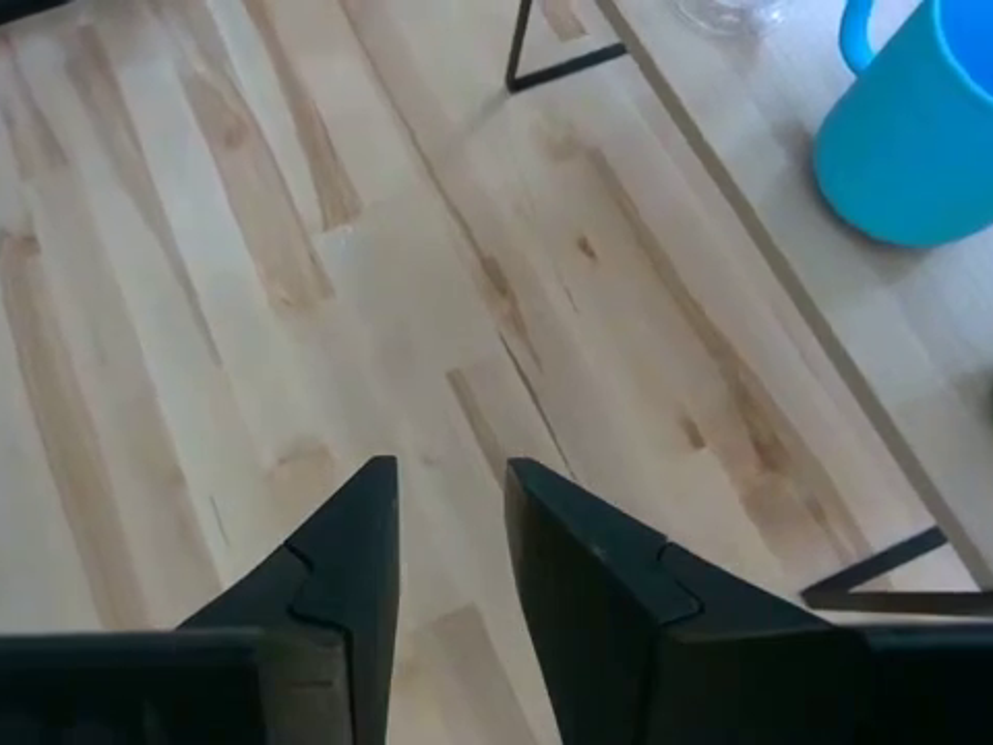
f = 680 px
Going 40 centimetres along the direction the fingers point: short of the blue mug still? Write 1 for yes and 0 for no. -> 0
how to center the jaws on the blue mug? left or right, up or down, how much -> Right 18.4 centimetres, then up 5.0 centimetres.
